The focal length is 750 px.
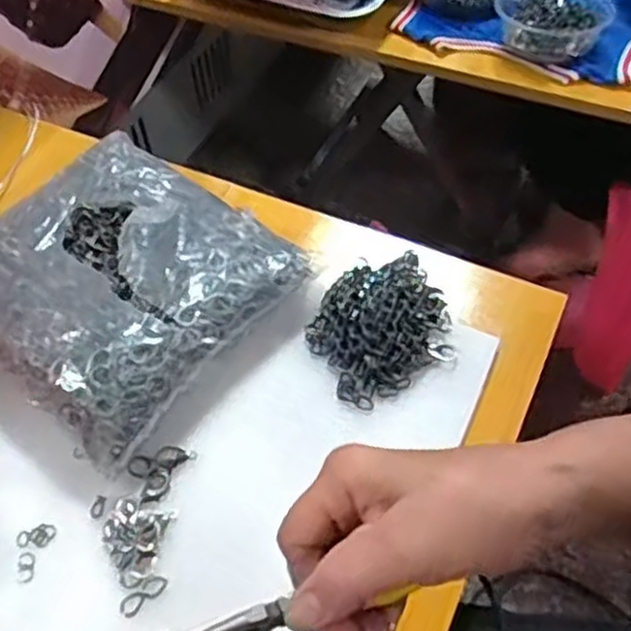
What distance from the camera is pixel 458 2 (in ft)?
2.551

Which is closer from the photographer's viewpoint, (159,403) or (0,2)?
(159,403)

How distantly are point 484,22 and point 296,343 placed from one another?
0.424 m

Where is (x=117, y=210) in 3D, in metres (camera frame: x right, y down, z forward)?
(-0.169, -0.090, 0.629)

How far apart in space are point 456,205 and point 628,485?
82.4 centimetres

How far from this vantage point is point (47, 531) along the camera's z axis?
0.505 m

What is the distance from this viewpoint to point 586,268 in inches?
44.89

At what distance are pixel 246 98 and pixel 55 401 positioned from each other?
86.9 centimetres

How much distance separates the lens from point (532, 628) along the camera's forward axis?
0.524 m

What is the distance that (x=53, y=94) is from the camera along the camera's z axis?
85.1cm

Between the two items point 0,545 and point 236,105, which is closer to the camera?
point 0,545

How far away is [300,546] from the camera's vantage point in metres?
0.355

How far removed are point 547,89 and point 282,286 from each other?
36.7cm

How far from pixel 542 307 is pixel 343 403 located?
0.596 feet

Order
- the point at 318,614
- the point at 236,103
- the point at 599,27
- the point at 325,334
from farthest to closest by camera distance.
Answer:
the point at 236,103, the point at 599,27, the point at 325,334, the point at 318,614

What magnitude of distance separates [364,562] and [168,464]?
238 mm

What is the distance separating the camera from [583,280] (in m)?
1.140

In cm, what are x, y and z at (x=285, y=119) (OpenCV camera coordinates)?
(-5.3, -34.4, 129.3)

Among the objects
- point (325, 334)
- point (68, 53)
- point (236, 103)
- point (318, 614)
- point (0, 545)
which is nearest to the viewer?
point (318, 614)

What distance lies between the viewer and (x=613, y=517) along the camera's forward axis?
35.9cm

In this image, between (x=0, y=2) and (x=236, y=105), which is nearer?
(x=0, y=2)

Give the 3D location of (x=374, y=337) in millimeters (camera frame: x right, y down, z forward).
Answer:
(43, 15, 562)

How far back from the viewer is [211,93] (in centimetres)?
121.3
